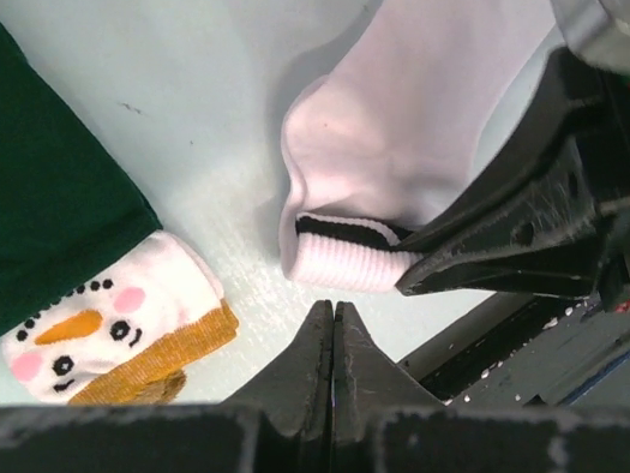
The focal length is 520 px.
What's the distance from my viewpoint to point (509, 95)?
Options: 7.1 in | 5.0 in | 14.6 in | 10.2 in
10.2 in
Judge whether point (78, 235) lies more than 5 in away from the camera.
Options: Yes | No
Yes
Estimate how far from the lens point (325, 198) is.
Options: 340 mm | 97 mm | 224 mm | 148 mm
224 mm
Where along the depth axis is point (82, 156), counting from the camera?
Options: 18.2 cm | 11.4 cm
18.2 cm
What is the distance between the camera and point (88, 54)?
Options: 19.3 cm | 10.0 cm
19.3 cm
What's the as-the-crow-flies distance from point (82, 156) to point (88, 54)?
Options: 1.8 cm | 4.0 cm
4.0 cm
